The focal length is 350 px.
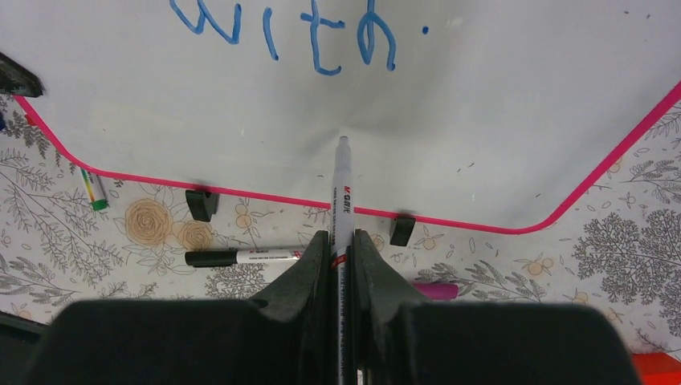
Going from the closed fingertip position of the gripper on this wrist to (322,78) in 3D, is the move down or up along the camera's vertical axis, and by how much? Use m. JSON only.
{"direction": "up", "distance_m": 0.076}

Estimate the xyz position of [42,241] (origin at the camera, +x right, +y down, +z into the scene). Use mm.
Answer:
(-252, 38, 288)

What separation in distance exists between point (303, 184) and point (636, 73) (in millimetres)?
180

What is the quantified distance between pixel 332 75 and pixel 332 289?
10.5 cm

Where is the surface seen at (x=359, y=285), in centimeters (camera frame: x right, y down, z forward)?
(0.4, 2.3, 9.1)

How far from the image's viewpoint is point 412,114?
0.573 feet

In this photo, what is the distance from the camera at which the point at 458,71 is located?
0.153 m

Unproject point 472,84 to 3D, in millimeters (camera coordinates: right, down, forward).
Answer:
(58, -51, 157)

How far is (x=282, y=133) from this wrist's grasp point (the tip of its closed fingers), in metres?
0.083

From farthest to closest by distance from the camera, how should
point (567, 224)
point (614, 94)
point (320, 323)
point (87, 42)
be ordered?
1. point (567, 224)
2. point (87, 42)
3. point (614, 94)
4. point (320, 323)

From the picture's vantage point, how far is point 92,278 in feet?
0.953

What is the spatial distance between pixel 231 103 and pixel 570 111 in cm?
16.9

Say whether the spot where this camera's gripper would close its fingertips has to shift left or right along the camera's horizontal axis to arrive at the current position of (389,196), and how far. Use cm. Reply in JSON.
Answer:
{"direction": "right", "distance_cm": 3.1}

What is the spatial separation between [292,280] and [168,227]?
0.764ft

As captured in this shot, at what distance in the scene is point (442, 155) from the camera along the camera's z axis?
0.192 m

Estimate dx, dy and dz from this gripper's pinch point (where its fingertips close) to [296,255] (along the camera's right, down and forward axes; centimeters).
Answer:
(-3.7, 2.9, 12.9)

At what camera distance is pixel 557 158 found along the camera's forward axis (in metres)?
0.182

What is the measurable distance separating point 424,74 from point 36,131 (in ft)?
1.018

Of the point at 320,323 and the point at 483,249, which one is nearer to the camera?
the point at 320,323

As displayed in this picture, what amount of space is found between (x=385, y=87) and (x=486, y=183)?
3.46 inches

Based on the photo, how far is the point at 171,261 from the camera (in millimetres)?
288

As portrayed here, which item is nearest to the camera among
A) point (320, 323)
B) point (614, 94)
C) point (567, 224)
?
point (320, 323)

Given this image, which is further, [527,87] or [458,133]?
[458,133]

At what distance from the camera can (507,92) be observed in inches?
6.16

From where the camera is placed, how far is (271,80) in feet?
0.572

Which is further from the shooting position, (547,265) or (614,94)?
(547,265)

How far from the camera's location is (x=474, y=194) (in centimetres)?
21.5
